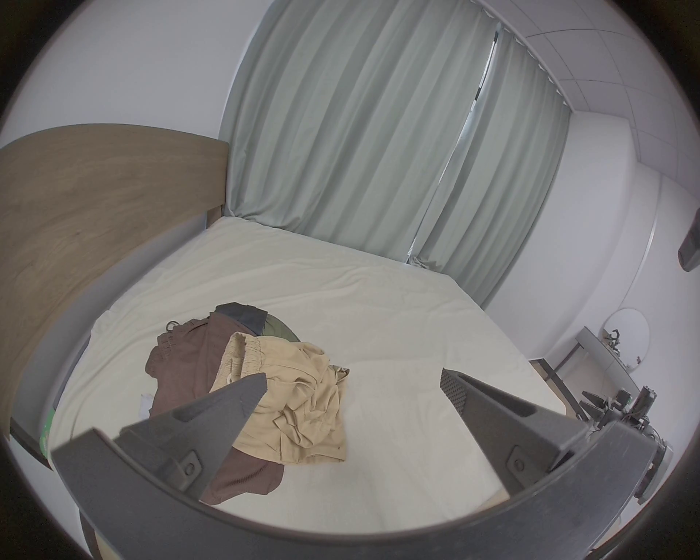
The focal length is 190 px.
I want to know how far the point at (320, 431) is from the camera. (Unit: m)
About 0.305 meters.
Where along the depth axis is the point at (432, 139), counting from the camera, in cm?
About 105.6 centimeters.
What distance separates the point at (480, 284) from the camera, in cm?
About 176.2 centimeters.
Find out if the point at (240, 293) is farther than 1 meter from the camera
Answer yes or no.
No.
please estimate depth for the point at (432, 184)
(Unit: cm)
About 122.1 centimeters.
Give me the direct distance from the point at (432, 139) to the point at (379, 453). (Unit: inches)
About 63.9 inches.
